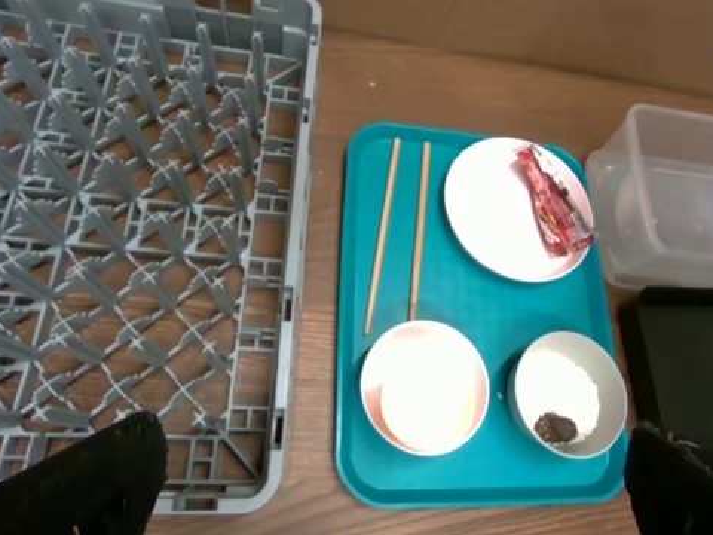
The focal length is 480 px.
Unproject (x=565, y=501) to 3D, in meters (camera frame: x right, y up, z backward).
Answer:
(0.200, -0.225, -0.443)

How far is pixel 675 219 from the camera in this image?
23.43 inches

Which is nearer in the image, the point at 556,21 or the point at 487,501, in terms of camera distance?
the point at 487,501

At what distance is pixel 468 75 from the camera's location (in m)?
0.639

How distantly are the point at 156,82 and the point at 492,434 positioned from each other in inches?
20.35

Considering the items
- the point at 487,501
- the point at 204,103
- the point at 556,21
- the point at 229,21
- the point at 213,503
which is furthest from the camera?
the point at 556,21

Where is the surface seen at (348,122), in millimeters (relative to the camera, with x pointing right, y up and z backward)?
(-8, 174, -583)

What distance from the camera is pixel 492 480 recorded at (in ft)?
1.497

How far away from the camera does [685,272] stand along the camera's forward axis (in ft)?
1.640

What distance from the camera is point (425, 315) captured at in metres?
0.505

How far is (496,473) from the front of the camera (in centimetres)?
45.9

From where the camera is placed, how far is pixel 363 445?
0.452m

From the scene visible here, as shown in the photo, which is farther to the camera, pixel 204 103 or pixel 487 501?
pixel 204 103

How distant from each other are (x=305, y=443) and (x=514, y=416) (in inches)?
8.09

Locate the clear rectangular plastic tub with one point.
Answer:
[707,223]

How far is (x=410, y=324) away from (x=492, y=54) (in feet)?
1.396

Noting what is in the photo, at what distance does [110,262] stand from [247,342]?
147 millimetres

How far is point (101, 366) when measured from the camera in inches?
17.22
